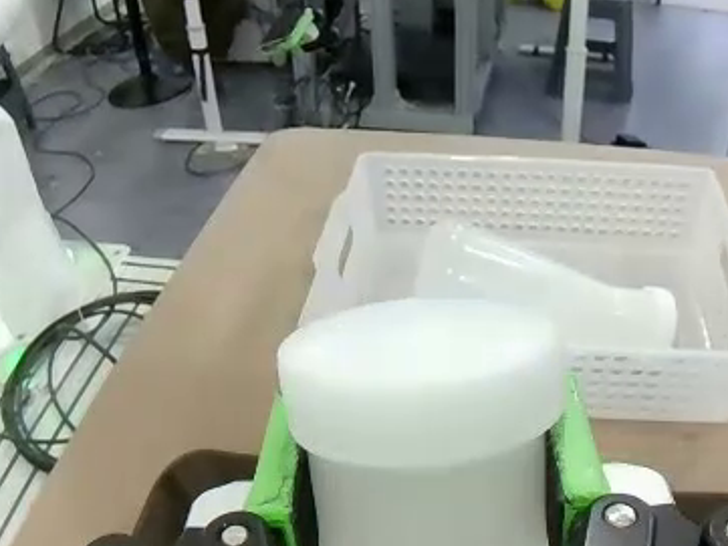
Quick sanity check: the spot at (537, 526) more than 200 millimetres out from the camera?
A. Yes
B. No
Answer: B
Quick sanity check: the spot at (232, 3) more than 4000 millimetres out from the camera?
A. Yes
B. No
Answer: B
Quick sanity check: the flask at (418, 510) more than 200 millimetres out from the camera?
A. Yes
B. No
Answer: B
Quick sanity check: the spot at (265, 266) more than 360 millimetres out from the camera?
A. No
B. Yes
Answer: B
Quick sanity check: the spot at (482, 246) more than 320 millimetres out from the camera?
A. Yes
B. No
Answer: A
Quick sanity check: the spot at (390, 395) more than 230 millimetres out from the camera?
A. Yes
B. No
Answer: B
